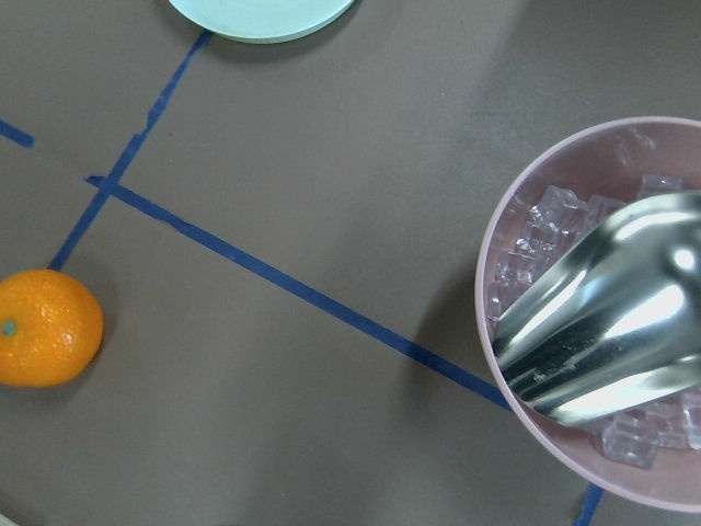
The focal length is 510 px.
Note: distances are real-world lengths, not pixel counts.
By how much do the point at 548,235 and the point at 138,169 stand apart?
0.299 m

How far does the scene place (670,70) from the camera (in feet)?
1.257

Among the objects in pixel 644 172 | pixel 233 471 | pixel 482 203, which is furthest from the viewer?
pixel 482 203

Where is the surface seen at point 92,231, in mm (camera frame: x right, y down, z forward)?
(-194, -22, 379)

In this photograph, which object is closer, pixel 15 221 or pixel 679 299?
pixel 679 299

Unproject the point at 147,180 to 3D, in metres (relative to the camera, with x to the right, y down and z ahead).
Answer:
(-0.155, -0.061, 0.384)

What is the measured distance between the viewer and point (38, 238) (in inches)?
14.96

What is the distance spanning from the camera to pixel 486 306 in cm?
28.8

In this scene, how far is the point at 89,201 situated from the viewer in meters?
0.383

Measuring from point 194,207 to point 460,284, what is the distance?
204mm

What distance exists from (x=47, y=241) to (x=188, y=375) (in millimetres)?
150

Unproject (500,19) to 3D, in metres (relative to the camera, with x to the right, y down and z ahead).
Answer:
(0.116, -0.190, 0.397)

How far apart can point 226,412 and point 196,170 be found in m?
0.179

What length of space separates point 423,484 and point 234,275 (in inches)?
7.64

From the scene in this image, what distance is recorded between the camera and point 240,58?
1.310 ft

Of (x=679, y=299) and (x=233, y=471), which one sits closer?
(x=679, y=299)

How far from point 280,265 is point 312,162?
0.082m

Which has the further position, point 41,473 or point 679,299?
point 41,473

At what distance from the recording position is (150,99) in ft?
1.300

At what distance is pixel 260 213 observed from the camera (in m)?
0.376

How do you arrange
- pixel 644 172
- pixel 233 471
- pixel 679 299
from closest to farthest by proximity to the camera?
pixel 679 299, pixel 644 172, pixel 233 471

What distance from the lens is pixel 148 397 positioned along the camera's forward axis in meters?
0.355

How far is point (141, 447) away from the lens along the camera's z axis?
13.74 inches
